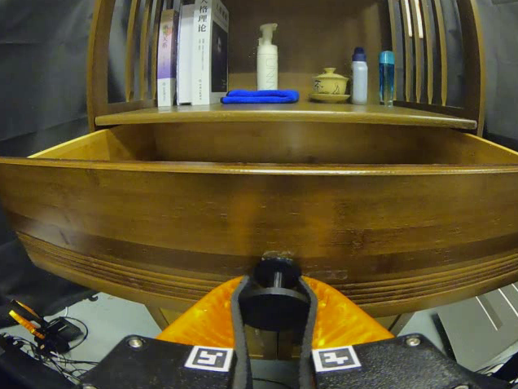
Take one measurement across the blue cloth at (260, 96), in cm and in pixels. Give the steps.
Actual size: about 14.3 cm
Endpoints: (224, 96), (298, 96)
Apparent size = 298 - 224 = 74 px
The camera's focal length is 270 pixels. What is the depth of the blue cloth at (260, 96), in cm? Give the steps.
Depth = focal length * actual size / apparent size = 270 * 14.3 / 74 = 52.2 cm
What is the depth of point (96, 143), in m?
0.276
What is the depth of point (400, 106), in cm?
55.9
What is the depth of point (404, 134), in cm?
39.7
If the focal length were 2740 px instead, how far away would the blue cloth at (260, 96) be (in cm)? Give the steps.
Depth = focal length * actual size / apparent size = 2740 * 14.3 / 74 = 529.5 cm
